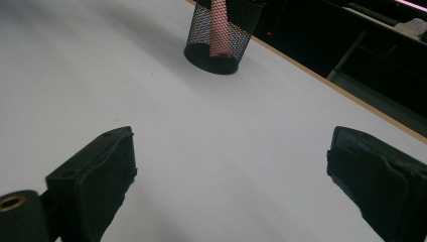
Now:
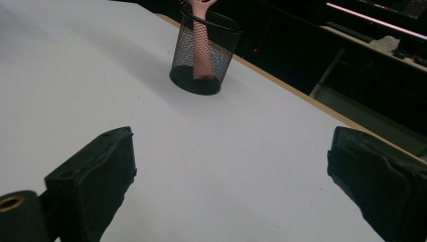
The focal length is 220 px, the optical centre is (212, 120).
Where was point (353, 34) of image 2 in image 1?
[377, 17]
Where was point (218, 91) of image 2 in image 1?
[235, 71]
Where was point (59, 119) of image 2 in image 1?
[69, 94]
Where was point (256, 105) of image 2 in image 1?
[275, 87]
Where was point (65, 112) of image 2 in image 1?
[75, 86]
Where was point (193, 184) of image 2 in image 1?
[212, 167]
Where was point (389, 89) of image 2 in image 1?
[410, 77]
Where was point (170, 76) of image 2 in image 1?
[185, 53]
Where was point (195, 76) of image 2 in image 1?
[212, 53]
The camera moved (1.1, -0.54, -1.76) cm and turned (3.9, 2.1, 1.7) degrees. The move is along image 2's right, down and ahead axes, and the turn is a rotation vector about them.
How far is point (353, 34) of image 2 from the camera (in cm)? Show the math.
Same point in image 1: (377, 17)
Lens distortion: small
Corrected for the turn = (377, 17) rotated by (-3.9, -2.1, -1.7) degrees = (358, 33)
Shift in x = 358 − 353 = 5 px, too small to triangulate
Depth by eye ≈ 124.7 cm
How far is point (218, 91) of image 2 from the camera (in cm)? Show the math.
Same point in image 1: (235, 71)
Lens distortion: small
Corrected for the turn = (235, 71) rotated by (-3.9, -2.1, -1.7) degrees = (225, 86)
Shift in x = 225 − 218 = 7 px, too small to triangulate
Depth by eye ≈ 34.1 cm
